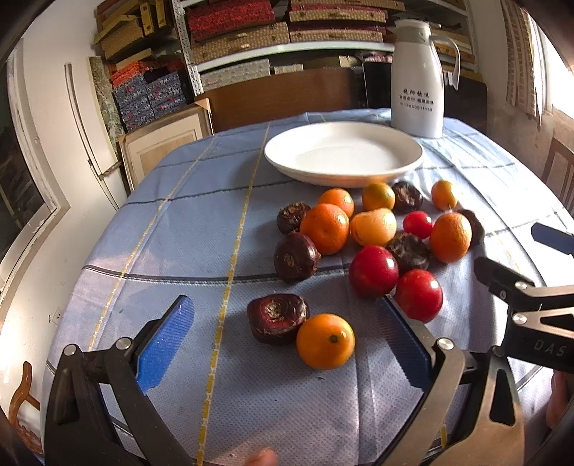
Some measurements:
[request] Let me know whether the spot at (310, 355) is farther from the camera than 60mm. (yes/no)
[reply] Yes.
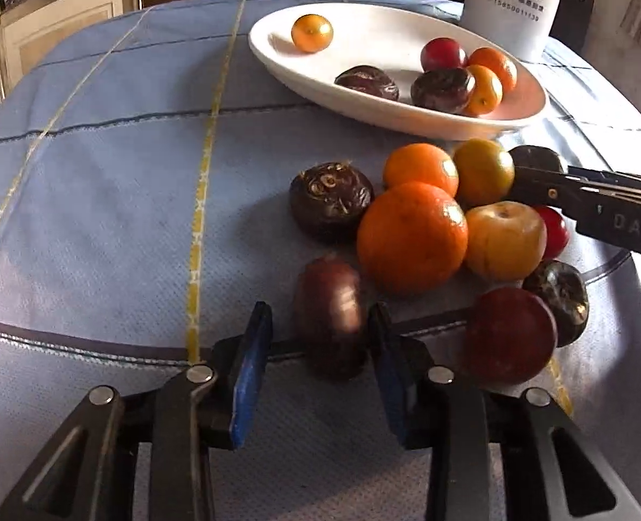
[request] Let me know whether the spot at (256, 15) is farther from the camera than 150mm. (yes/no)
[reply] Yes.
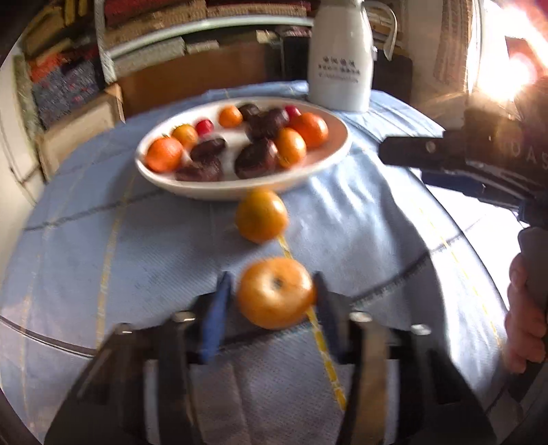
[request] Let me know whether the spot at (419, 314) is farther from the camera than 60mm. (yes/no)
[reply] Yes.
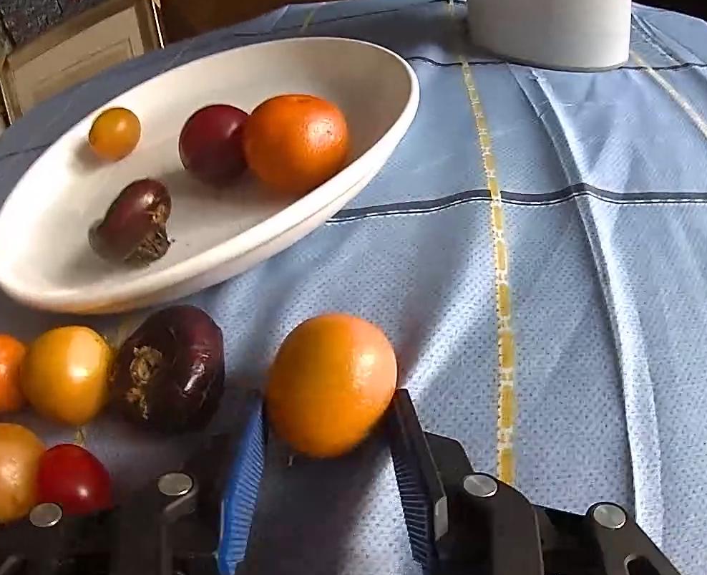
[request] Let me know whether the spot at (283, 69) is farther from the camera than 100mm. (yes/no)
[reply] Yes.
